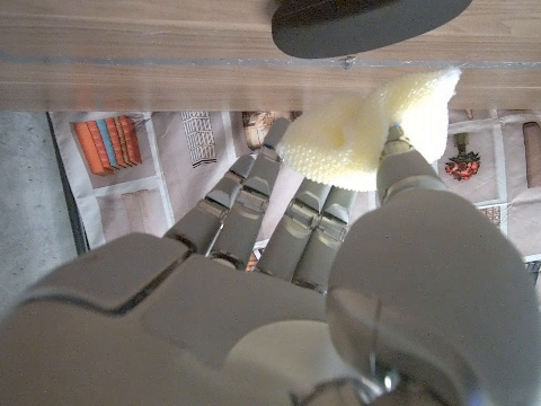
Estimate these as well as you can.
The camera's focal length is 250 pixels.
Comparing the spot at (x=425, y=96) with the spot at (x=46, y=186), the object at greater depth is the spot at (x=46, y=186).
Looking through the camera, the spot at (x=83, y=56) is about 33.0 cm away.
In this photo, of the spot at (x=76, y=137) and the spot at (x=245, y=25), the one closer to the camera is the spot at (x=245, y=25).
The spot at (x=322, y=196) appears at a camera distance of 12.3 cm.
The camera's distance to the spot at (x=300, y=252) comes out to 11.4 cm.
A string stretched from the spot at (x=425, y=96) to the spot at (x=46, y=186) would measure 80.9 cm.
